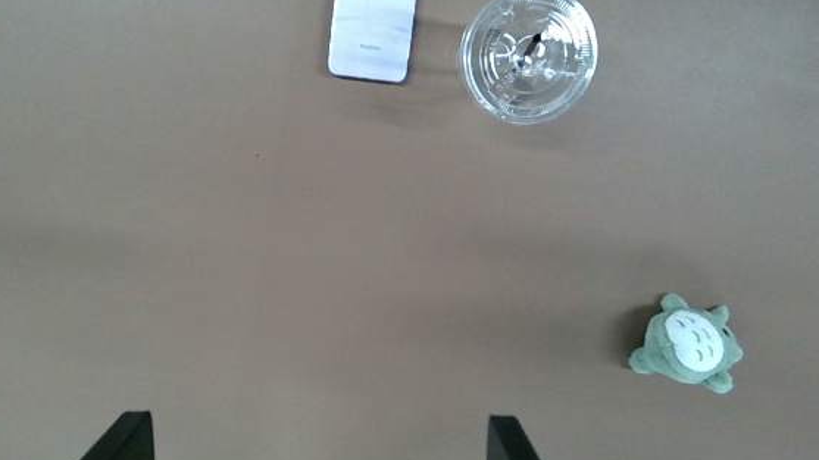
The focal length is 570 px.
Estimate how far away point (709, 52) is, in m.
0.551
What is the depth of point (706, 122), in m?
0.569
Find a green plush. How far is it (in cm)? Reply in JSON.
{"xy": [691, 346], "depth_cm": 56.1}
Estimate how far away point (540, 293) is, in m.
0.613
